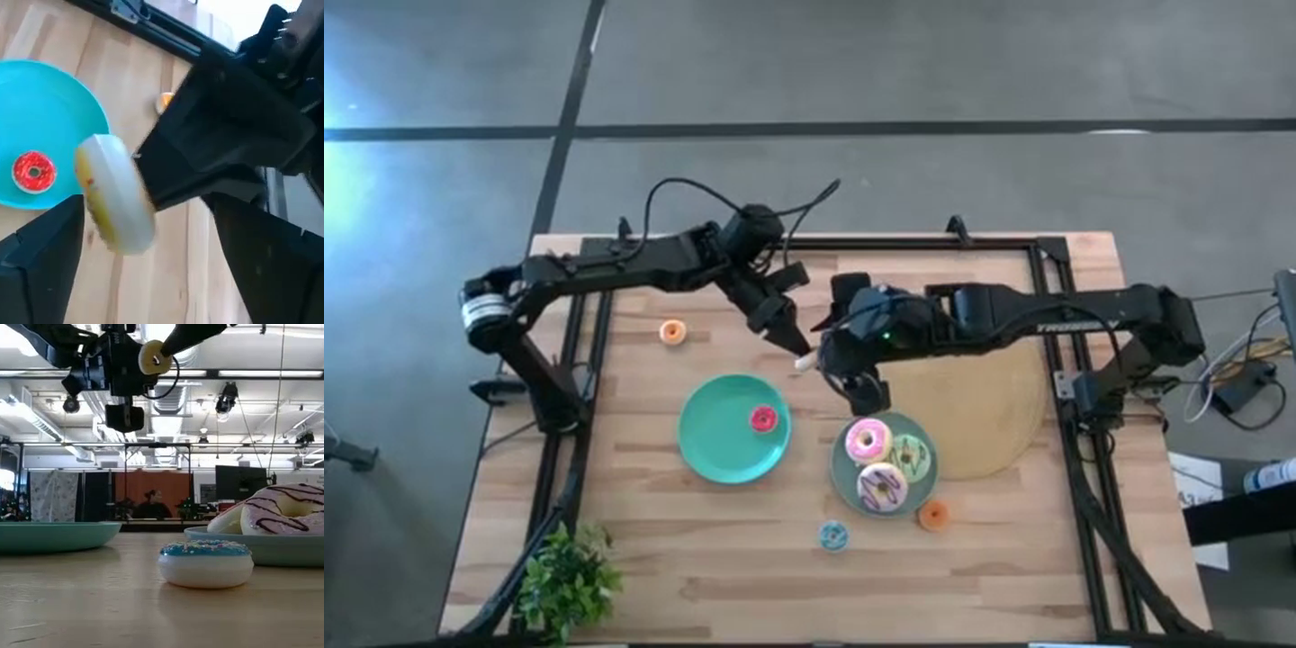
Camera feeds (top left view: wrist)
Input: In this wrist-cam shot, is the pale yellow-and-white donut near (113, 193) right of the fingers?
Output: no
